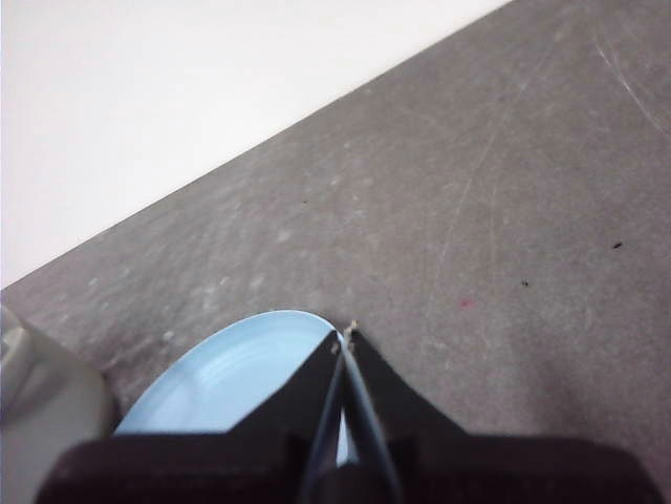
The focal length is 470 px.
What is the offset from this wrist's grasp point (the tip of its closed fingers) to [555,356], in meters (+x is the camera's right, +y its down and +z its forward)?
(0.105, 0.026, 0.101)

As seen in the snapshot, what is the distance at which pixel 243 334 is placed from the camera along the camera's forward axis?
1.161 ft

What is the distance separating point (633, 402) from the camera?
20.1 cm

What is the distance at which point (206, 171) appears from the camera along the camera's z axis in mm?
813

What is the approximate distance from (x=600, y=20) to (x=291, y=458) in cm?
55.2

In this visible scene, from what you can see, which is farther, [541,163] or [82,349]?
[82,349]

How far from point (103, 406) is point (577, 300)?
0.33 metres

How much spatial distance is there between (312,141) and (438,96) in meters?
0.19

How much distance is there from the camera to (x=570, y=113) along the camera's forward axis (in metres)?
0.38

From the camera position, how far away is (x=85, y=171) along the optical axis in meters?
0.81

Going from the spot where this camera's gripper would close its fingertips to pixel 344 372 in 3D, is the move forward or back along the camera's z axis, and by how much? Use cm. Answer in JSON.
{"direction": "back", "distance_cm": 2.3}

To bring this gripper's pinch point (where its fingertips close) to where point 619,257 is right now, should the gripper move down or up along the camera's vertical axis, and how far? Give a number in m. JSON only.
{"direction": "up", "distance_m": 0.022}

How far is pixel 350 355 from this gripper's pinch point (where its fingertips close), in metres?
0.02

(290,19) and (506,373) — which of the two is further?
(290,19)

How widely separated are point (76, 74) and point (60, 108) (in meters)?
0.07

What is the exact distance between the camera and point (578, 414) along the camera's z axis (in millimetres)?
210

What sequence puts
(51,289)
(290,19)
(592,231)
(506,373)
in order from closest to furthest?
(506,373), (592,231), (290,19), (51,289)

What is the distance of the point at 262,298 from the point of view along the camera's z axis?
41.5 centimetres

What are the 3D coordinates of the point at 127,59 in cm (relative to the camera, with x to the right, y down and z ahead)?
(-32.3, -28.5, 70.8)

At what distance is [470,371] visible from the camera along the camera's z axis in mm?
254

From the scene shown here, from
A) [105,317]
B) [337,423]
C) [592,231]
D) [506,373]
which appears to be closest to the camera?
[337,423]

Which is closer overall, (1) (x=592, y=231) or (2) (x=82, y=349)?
(1) (x=592, y=231)

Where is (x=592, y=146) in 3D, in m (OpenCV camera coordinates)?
(0.176, -0.074, 0.336)

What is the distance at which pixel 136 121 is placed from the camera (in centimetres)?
76.1

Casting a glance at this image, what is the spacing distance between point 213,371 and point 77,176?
622 mm

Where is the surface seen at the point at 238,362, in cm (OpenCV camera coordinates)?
(-7.8, 8.3, 35.2)
